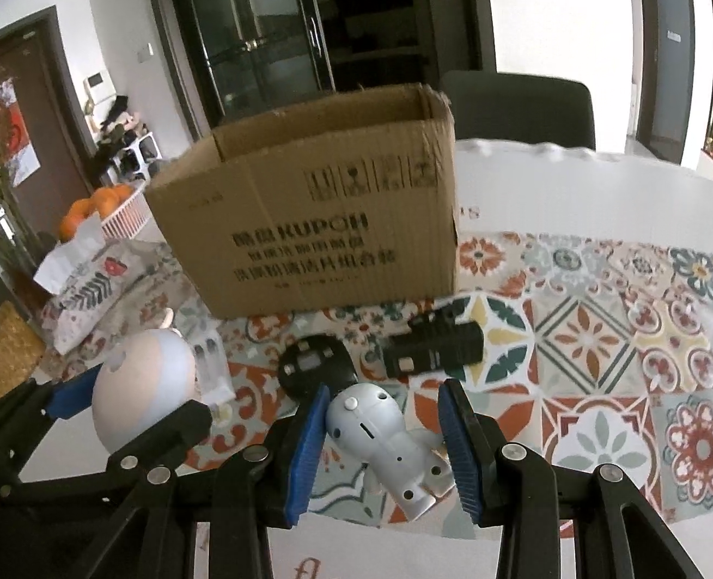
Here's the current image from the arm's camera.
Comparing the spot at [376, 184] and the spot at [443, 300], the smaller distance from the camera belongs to the spot at [376, 184].
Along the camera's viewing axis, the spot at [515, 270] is 11.2 inches out.
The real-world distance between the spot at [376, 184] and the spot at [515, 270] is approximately 6.4 inches.
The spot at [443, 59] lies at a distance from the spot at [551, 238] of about 54.2 inches.
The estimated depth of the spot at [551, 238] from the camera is 12.2 inches.
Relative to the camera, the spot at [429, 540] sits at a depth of 5.8 inches.
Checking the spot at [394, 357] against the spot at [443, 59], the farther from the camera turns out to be the spot at [443, 59].
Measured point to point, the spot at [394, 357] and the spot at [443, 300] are 3.3 inches apart.
